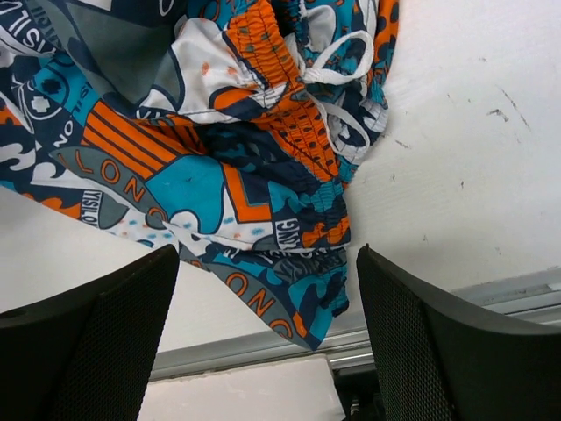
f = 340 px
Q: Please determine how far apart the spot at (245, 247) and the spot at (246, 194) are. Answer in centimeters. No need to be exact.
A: 4 centimeters
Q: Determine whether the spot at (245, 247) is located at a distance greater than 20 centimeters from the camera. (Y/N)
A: Y
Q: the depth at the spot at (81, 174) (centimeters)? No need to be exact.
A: 29 centimeters
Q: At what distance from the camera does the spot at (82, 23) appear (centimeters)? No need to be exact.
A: 17 centimeters
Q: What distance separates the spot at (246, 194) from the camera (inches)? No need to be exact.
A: 10 inches
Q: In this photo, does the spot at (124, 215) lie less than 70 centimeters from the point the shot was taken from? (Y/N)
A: Y
